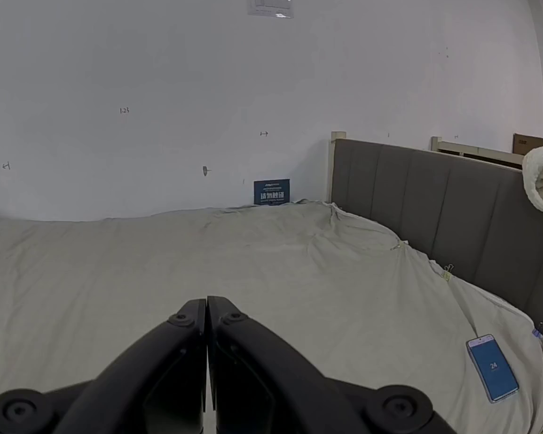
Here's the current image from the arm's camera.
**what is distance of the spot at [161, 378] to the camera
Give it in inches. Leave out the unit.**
2.4

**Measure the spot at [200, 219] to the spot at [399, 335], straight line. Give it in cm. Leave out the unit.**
80.2

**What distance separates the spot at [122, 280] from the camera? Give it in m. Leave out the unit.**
0.588

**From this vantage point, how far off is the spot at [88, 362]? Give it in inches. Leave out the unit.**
13.5

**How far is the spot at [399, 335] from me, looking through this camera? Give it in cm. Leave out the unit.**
46.3

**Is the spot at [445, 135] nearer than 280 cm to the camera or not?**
yes

